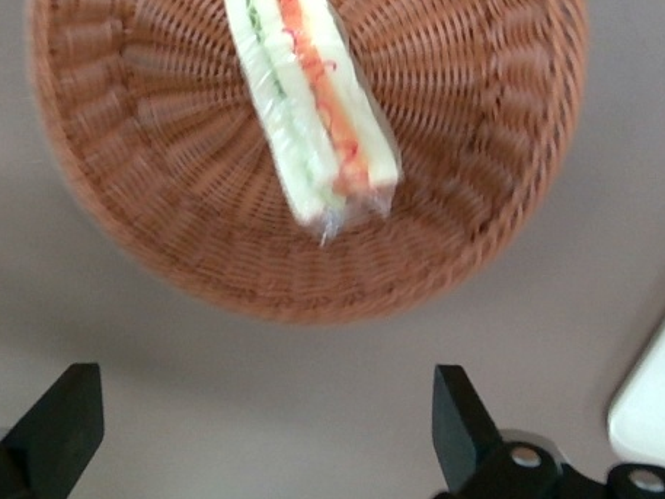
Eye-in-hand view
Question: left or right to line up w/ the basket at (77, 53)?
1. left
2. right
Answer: 1

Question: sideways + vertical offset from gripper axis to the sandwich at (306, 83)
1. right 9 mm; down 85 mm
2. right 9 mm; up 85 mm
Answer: 2

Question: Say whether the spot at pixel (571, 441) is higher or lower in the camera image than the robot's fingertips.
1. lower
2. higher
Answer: 1

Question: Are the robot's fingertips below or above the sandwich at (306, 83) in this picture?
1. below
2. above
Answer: 1

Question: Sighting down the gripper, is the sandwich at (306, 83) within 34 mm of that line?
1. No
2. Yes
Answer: 1

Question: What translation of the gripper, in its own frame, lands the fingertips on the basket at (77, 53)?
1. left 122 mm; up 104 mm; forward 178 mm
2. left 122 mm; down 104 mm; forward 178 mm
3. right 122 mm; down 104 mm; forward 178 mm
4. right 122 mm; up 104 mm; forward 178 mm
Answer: 1

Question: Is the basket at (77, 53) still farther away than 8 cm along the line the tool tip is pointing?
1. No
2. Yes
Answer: 2

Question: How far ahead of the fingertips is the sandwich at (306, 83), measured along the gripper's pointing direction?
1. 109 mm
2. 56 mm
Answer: 1

